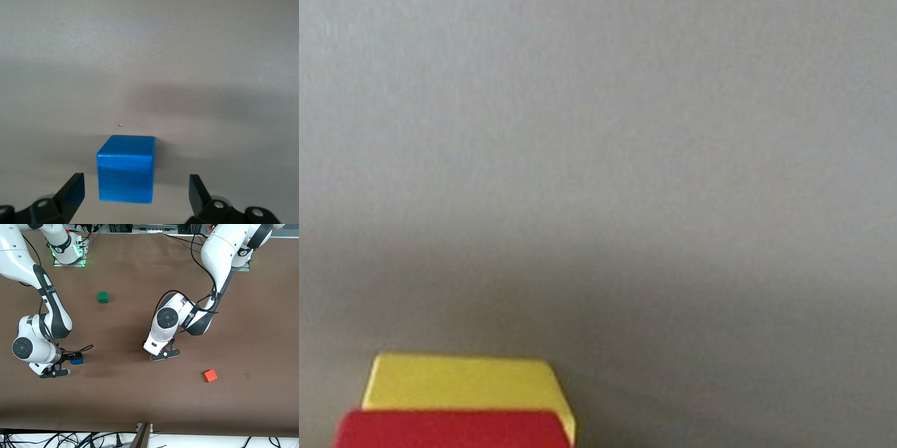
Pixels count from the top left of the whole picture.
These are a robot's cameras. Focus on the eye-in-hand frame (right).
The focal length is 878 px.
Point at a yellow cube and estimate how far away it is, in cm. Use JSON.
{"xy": [469, 383], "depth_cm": 22.8}
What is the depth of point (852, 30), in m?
0.246
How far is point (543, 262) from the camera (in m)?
0.247
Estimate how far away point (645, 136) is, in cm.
24.5
